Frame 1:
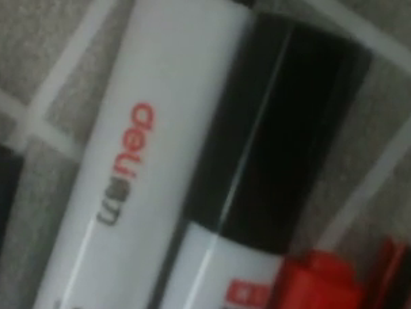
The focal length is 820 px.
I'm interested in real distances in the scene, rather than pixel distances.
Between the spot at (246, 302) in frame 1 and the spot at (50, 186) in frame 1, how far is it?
approximately 3.5 cm
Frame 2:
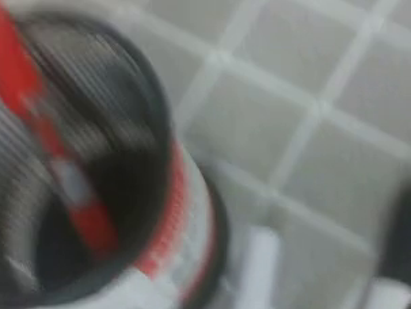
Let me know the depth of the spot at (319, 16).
approximately 33.7 cm
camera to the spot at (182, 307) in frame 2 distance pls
approximately 28.0 cm
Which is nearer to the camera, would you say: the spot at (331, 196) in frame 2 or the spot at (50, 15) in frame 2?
the spot at (50, 15) in frame 2
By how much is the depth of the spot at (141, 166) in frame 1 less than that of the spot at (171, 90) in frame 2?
23.1 cm
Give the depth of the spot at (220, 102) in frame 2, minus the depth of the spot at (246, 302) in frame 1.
22.1 cm
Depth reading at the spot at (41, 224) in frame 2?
approximately 31.3 cm
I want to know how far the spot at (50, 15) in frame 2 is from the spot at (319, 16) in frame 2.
approximately 12.8 cm
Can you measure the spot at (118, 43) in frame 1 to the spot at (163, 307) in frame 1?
approximately 3.9 cm
